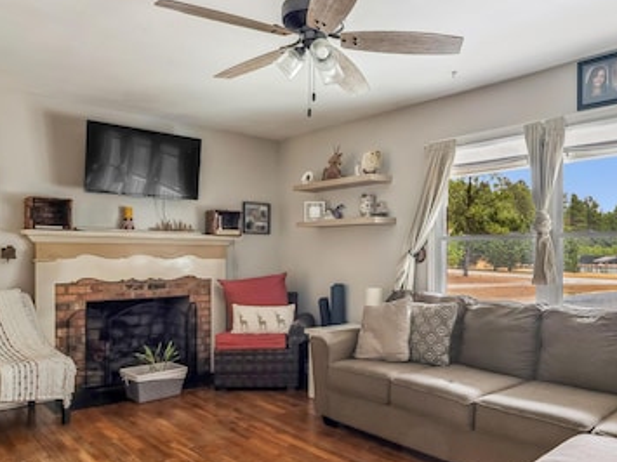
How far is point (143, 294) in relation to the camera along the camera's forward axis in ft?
16.0

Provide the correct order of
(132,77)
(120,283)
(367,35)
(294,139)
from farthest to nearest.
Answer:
(294,139)
(120,283)
(132,77)
(367,35)

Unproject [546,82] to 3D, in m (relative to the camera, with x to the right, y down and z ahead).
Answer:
(1.64, -1.02, 3.41)

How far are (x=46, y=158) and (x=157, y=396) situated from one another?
219cm

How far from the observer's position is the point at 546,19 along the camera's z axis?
2699 millimetres

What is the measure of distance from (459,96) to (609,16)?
1.43m

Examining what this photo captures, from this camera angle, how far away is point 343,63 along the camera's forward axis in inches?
102

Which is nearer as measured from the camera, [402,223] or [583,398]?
[583,398]

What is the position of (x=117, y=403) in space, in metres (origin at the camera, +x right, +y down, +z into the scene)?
(-1.54, 1.42, 4.36)

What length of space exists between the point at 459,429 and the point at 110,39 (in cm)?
303

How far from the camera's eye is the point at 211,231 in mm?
5334

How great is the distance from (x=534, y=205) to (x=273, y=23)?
209 cm

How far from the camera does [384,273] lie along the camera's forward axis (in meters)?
4.58

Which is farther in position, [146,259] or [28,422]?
[146,259]

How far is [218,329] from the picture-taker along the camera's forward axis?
17.2 ft

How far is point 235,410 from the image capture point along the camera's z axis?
4.05 metres

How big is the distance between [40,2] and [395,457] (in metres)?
3.13

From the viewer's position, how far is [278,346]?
4.58 metres

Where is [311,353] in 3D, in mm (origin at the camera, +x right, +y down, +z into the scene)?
(40, 909, 3783)

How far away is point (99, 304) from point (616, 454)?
4.29 metres

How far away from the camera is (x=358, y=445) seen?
3225 millimetres

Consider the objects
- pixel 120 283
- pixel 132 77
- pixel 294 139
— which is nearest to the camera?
pixel 132 77

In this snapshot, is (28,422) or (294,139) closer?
(28,422)
